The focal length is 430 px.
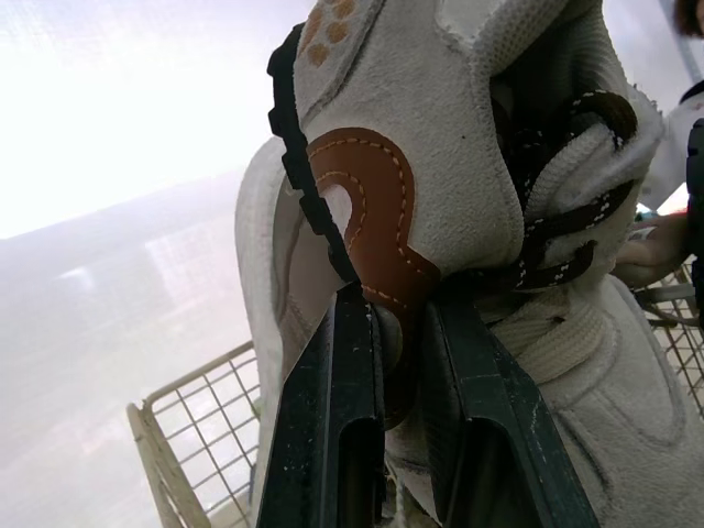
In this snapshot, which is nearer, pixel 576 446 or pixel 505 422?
pixel 505 422

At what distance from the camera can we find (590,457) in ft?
0.291

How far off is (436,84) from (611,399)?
7.6 centimetres

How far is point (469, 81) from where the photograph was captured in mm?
73

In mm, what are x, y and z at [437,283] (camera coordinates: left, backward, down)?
(-15, -79, 4)

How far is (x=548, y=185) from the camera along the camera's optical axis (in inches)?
3.32

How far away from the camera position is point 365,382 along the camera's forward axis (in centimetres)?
6.6

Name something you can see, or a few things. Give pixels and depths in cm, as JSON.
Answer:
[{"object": "small beige-and-white shoe", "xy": [441, 166], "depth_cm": 7.6}]

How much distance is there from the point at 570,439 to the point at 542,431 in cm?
3.8

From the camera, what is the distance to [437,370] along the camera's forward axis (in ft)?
0.238

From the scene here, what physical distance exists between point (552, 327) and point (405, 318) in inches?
1.46

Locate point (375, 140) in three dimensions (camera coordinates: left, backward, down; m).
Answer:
(-0.004, -0.082, -0.023)

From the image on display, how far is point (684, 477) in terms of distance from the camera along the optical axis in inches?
3.58

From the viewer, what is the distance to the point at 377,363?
6.9 cm

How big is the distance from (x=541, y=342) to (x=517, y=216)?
33mm

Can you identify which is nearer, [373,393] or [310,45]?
[373,393]

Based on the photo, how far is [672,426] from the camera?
3.71 inches
